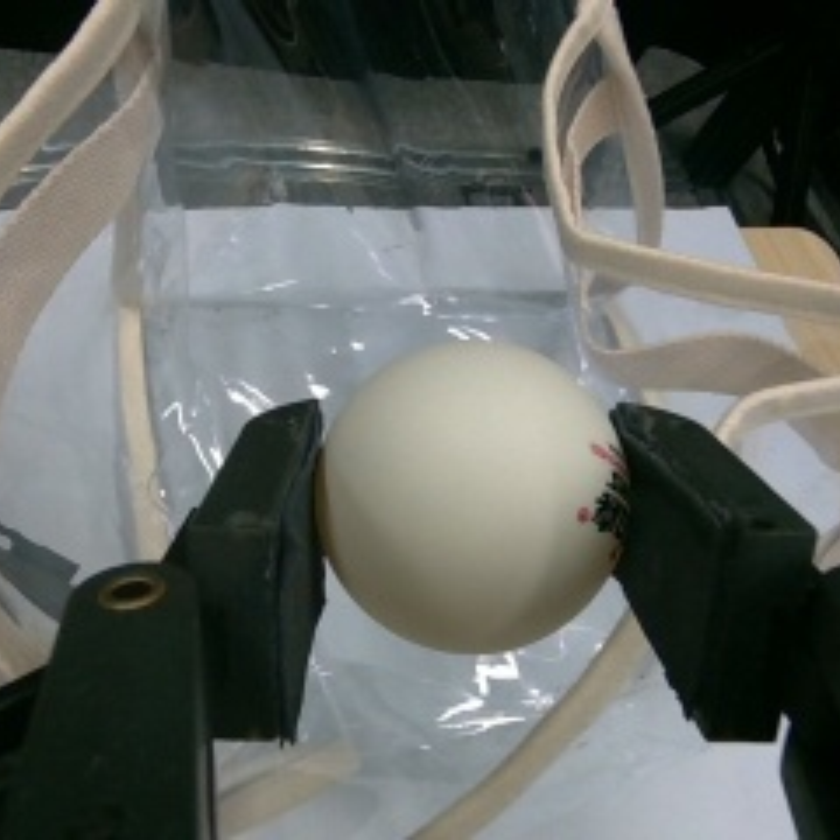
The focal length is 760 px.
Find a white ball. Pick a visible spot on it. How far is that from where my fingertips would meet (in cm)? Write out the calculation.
Where the fingertips would meet: at (465, 463), depth ≈ 11.2 cm
White ball: at (470, 474), depth ≈ 8.4 cm
Forward = object depth - fingertip depth = 8.4 - 11.2 = -2.8 cm
Right of the fingertips ≈ -0.2 cm
Down from the fingertips ≈ 0.0 cm
Total distance = √(forward² + right² + down²) = √((-2.8)² + (-0.2)² + 0.0²) = 2.8 cm
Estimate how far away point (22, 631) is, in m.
0.138
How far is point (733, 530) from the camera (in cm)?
7.2
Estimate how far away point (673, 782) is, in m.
0.299
